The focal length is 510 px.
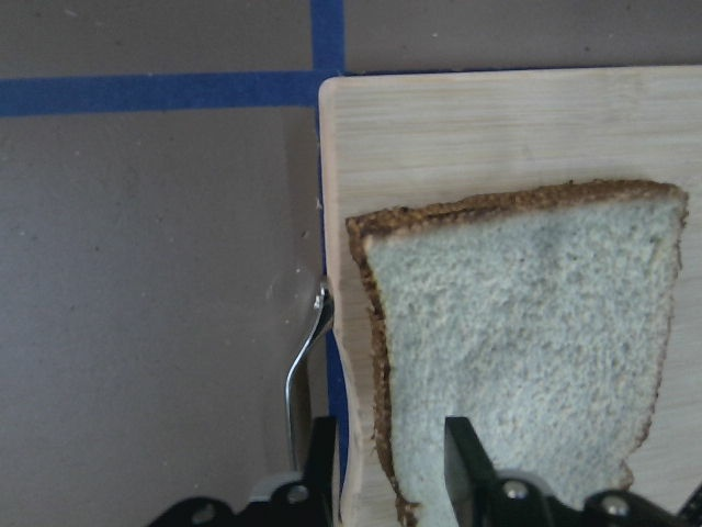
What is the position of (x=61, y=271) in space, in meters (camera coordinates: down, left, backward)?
(0.003, 0.091, -0.158)

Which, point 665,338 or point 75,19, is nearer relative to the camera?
point 75,19

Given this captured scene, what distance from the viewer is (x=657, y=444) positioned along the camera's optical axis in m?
0.212

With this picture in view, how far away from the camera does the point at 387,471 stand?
0.557 ft

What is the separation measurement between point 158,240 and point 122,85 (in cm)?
4.7

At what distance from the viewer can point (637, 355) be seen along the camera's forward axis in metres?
0.176

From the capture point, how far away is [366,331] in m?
0.170

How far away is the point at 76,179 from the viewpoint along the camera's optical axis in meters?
0.151

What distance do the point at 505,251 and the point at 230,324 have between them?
93 millimetres

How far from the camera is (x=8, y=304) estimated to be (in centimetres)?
15.8

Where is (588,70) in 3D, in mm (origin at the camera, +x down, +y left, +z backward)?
(-60, -74, -159)

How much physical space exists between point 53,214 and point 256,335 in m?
0.073

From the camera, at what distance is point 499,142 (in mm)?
162

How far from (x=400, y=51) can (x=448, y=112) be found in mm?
24

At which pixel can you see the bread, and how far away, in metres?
(527, 351), 0.168 metres

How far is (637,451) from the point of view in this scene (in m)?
0.211

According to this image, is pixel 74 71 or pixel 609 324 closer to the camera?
pixel 74 71
